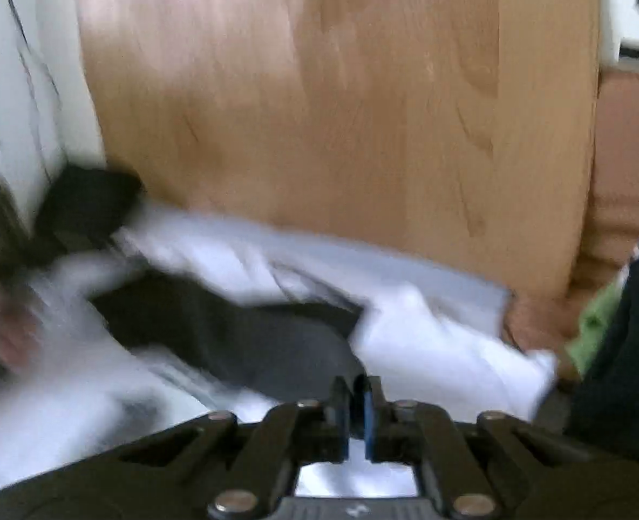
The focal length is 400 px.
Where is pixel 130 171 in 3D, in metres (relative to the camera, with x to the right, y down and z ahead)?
(-0.328, -0.157, 0.636)

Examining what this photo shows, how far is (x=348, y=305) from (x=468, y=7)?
0.288 m

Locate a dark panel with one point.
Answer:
[256,331]

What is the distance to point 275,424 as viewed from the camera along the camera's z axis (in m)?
0.083

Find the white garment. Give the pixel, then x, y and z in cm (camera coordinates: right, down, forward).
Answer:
[450,344], at (10.0, 6.3, 29.2)

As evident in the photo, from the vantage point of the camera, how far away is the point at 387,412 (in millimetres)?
95

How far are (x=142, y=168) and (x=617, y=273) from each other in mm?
678

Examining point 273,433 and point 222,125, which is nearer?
point 273,433

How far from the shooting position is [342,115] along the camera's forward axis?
407 millimetres

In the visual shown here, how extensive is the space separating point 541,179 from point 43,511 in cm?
38.0

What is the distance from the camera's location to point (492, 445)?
71mm

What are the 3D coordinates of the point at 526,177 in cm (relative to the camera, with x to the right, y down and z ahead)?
(18.3, -7.8, 32.4)

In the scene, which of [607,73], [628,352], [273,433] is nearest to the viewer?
[273,433]

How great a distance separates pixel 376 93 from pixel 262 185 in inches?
7.82

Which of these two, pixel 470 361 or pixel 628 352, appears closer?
pixel 628 352

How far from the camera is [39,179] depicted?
790 millimetres

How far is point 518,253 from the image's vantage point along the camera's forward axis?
1.157 feet

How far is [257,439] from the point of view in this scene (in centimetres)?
7.6

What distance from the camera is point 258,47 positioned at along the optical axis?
0.417m
